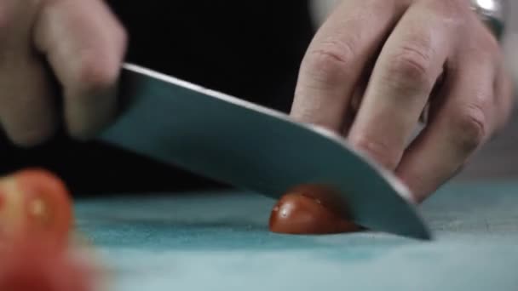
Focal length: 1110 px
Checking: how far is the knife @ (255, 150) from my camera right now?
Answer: approx. 484 mm
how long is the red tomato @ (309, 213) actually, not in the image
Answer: approx. 38 mm
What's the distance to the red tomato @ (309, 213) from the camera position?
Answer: approx. 465 mm
